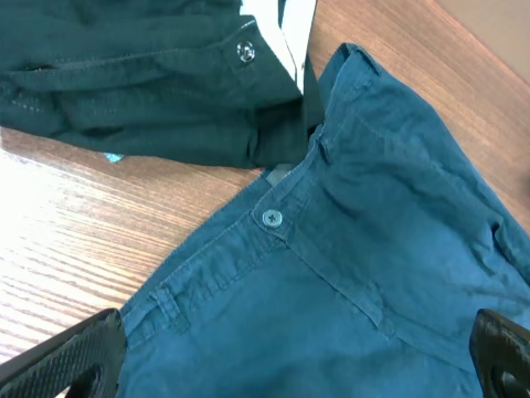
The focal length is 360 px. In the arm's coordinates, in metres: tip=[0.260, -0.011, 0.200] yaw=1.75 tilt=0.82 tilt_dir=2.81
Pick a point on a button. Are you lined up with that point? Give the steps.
Button: at (272, 217)
Going straight down, the gripper lands at: (172, 298)
Gap right in the picture ≈ 0.080 m
Gap up in the picture ≈ 0.070 m
Picture right, in the arm's axes = (cos(yaw), sin(yaw)) = (cos(1.75), sin(1.75)) = (-0.178, 0.984)
Picture up, in the arm's axes = (-sin(yaw), cos(yaw)) = (-0.984, -0.178)
Move = gap right × picture right + gap up × picture up = 0.080 × (-0.178, 0.984) + 0.070 × (-0.984, -0.178) = (-0.083, 0.066) m
Goal = tip + move = (0.260, -0.011) + (-0.083, 0.066) = (0.177, 0.055) m
Length of the move = √((-0.083)² + 0.066²) = 0.106 m
Lined up (within 0.02 m)? 0.106 ≥ 0.02, so no
